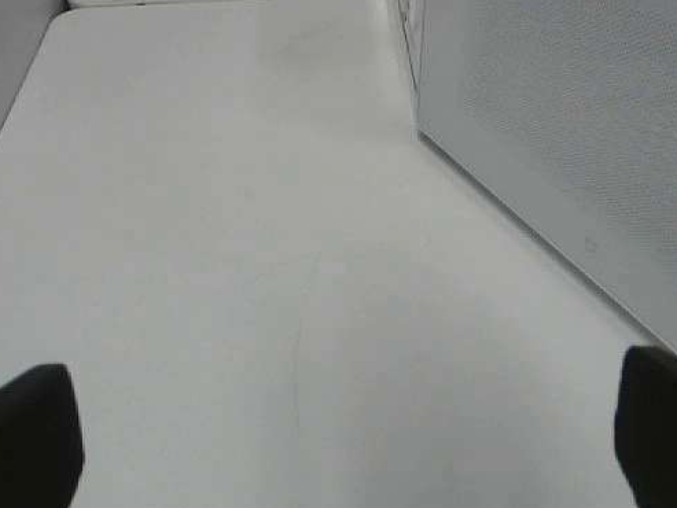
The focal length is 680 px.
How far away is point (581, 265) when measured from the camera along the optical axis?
0.44 meters

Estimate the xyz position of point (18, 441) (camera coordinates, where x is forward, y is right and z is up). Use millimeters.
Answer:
(102, -47, -27)

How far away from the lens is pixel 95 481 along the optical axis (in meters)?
0.38

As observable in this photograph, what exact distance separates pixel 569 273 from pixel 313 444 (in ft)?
0.67

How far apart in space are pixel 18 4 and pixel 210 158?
0.830ft

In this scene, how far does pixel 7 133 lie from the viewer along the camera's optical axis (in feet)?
1.87

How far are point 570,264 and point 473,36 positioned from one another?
0.17 m

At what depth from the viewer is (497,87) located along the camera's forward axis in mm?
425

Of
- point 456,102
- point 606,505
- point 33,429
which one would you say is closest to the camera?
point 33,429

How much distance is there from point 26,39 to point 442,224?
0.43 meters

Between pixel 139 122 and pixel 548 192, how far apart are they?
343mm

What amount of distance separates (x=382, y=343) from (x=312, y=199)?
5.32 inches

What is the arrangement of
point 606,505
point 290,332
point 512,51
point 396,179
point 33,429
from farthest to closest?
point 396,179 > point 290,332 > point 512,51 > point 606,505 > point 33,429

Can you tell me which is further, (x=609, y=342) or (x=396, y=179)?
(x=396, y=179)

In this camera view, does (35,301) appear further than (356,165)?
No

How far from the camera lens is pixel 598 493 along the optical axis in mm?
362

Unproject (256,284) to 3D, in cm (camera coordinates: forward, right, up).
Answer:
(45.9, -5.6, -2.1)

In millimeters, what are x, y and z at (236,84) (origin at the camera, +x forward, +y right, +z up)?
(602, -91, 152)

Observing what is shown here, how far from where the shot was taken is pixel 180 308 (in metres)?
0.45

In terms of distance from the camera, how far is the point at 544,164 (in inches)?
16.57

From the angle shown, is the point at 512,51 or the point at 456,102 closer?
the point at 512,51

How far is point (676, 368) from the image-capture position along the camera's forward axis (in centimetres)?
10.8

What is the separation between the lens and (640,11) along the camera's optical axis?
12.18 inches
